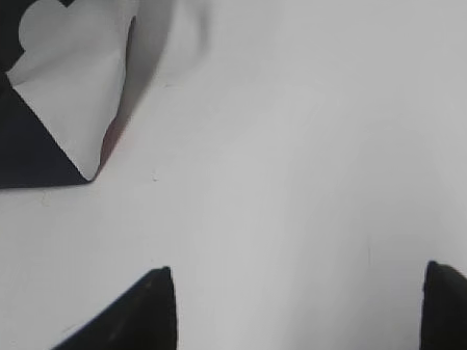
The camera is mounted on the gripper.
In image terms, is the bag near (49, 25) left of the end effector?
yes

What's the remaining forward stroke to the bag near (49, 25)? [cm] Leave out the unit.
26.8

